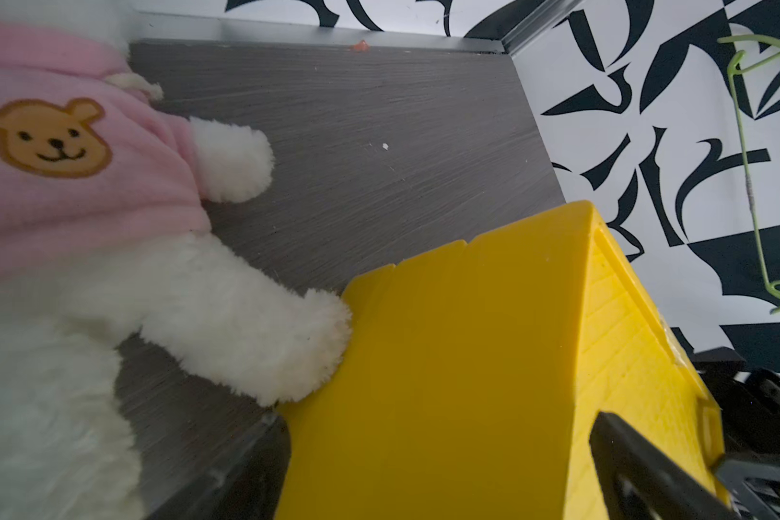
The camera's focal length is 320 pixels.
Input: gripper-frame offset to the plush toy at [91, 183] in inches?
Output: 5.8 inches left, 2.0 inches up and 2.9 inches forward
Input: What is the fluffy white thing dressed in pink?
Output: A plush toy
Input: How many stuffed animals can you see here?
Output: There is one stuffed animal.
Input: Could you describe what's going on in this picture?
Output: A fluffy white plush toy in a pink top lies on a dark grey wood-look surface, with one of its limbs against a bright yellow plastic object. Behind them are white panels with bold black patterns, and a thin green wire-like item is at the right. Dark gripper fingers reach in from the bottom edge.
